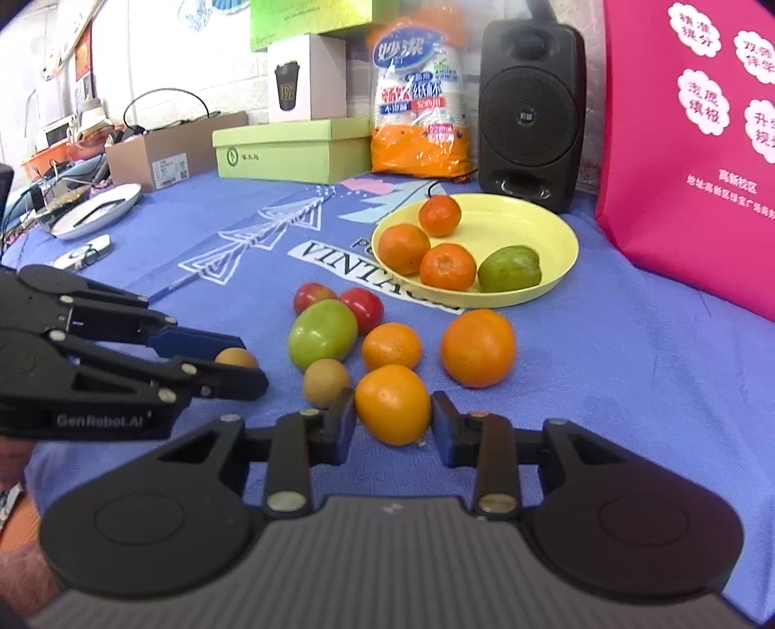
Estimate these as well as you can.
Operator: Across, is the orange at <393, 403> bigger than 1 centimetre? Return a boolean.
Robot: True
